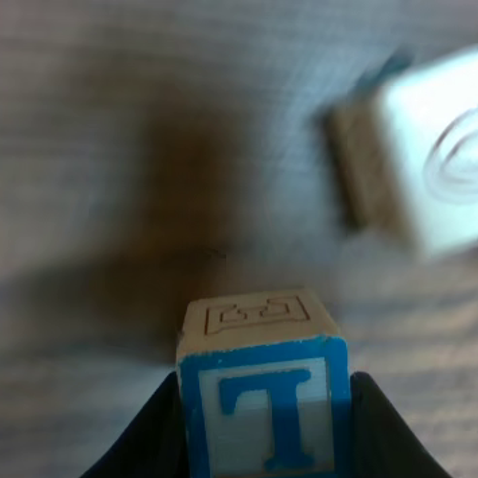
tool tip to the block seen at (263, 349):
2.6 cm
